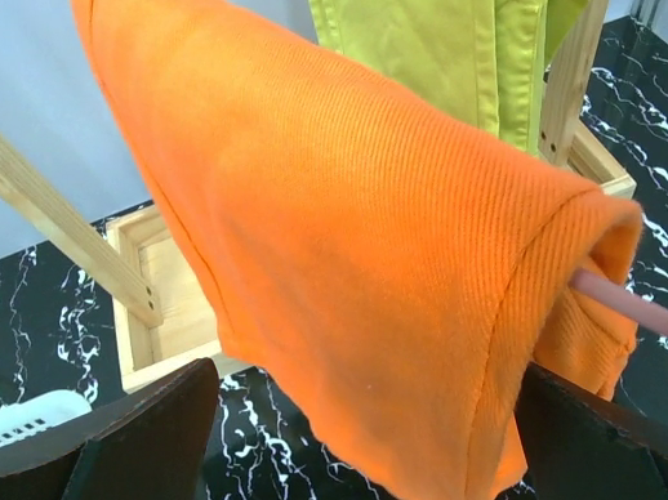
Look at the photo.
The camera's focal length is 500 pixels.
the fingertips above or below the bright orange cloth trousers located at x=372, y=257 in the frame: below
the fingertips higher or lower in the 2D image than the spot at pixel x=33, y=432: higher
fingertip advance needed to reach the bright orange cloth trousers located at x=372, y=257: 0.7 centimeters
